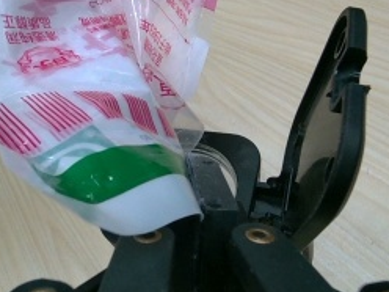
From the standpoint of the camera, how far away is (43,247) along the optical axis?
0.833ft

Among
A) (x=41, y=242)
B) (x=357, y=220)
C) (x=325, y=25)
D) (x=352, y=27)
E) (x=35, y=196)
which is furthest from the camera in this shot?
(x=325, y=25)

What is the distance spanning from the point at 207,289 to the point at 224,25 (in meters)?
0.350

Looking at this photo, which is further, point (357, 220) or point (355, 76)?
point (357, 220)

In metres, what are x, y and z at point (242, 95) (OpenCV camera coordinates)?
(0.043, -0.046, 0.320)

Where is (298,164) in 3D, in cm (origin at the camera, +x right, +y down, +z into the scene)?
(4.4, 0.8, 15.1)

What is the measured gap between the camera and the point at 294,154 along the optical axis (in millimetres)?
157

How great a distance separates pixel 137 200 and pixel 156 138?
2.1 cm

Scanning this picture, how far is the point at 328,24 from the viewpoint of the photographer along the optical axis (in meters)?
0.361

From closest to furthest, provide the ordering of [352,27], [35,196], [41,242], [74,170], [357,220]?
[74,170] → [352,27] → [357,220] → [41,242] → [35,196]

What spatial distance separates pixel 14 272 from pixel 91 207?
0.219 m

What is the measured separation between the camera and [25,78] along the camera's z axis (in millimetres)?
89

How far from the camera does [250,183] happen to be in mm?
168

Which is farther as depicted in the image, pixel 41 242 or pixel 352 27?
pixel 41 242

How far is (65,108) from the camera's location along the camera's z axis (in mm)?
86

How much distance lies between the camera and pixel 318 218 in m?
0.069

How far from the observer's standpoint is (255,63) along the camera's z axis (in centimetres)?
34.3

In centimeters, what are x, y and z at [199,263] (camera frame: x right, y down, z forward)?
(0.1, 2.8, 8.2)

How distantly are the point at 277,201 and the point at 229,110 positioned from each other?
0.534 feet

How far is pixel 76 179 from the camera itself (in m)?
0.078

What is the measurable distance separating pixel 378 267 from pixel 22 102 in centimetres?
21.8

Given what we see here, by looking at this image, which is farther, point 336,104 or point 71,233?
point 71,233

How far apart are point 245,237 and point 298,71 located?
0.283m
